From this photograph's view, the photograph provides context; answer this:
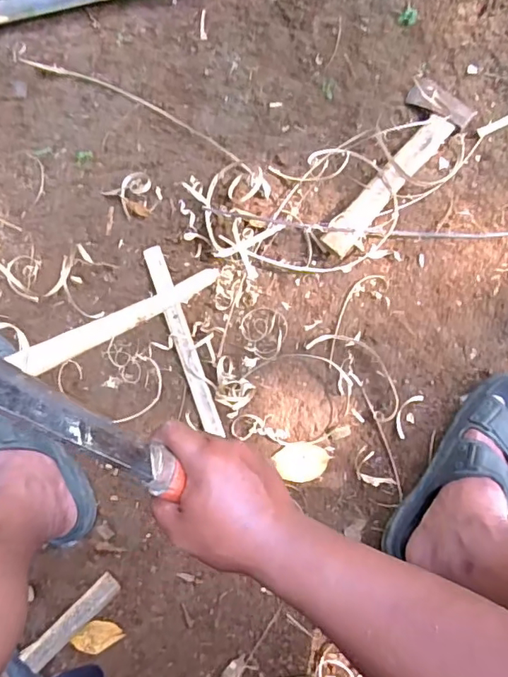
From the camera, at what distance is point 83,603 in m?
0.659

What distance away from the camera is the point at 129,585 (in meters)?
0.666

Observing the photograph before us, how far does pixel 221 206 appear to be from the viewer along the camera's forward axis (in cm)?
71.0

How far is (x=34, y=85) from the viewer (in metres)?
0.748

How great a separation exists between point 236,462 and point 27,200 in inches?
21.18

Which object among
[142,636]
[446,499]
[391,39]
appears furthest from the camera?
[391,39]

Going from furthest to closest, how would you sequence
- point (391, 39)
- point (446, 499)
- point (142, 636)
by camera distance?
point (391, 39) > point (142, 636) > point (446, 499)

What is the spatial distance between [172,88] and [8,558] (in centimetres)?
61.9

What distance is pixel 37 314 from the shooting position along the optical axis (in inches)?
28.00

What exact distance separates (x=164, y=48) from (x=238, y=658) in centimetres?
82.1

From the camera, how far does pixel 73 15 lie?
75.8cm

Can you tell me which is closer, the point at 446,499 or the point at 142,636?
the point at 446,499

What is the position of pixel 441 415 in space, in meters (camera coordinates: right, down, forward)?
(0.247, 0.102, 0.675)

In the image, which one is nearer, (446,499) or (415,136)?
(446,499)

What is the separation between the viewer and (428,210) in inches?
27.55

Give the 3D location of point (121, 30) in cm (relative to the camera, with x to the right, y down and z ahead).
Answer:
(-18.2, -42.7, 75.4)

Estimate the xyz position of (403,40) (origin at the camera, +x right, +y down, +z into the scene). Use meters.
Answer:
(0.207, -0.409, 0.729)

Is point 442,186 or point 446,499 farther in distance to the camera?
point 442,186

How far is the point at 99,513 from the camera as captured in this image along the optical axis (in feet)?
2.233

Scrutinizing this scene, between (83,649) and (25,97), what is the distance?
0.734 metres

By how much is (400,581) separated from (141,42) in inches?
29.69

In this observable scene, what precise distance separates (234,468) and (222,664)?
419 mm

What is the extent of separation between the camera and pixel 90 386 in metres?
0.693
